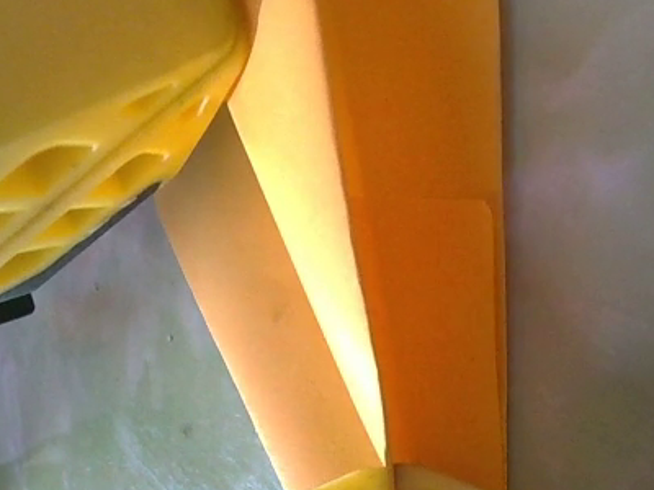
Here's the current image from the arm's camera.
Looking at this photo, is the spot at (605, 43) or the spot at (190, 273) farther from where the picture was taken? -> spot at (190, 273)
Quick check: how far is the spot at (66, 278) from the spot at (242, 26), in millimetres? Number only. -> 142
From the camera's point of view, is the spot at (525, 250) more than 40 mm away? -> Yes
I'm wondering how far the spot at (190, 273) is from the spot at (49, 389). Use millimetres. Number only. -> 107
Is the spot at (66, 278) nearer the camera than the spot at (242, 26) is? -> No
